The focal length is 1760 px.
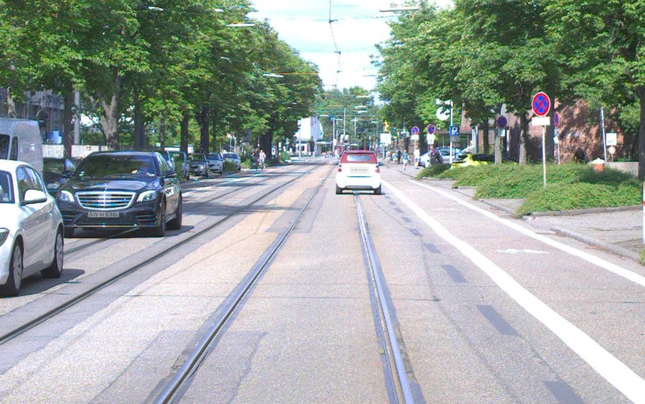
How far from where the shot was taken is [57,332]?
47.6 ft

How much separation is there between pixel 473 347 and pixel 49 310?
4740 mm

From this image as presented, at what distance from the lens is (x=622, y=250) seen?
93.4 feet

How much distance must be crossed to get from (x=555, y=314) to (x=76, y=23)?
3392 cm

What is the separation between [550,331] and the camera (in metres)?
15.1

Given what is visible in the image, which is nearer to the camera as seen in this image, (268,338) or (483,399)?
(483,399)

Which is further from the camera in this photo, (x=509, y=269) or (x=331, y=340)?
(x=509, y=269)

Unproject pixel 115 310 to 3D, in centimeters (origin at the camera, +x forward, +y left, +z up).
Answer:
(1665, 195, -101)

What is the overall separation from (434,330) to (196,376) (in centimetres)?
357

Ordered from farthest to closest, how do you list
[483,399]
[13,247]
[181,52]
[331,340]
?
1. [181,52]
2. [13,247]
3. [331,340]
4. [483,399]

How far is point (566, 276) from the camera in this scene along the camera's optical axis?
21.8m

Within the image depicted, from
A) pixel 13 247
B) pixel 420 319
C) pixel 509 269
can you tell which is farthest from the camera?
pixel 509 269

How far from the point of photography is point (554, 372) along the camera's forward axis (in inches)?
483

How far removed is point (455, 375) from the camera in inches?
472

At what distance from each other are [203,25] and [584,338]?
216ft

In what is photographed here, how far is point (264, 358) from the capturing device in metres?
12.8

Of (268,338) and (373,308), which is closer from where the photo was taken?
(268,338)

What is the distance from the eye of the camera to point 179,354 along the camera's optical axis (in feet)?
43.0

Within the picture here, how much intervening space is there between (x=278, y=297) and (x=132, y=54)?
4772 centimetres

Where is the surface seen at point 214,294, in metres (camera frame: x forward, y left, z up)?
(18.49, 1.13, -0.96)

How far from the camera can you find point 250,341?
13882 mm

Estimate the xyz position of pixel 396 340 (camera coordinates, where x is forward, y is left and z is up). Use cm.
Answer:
(1439, -60, -112)

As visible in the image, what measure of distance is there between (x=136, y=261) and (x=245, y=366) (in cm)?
1195
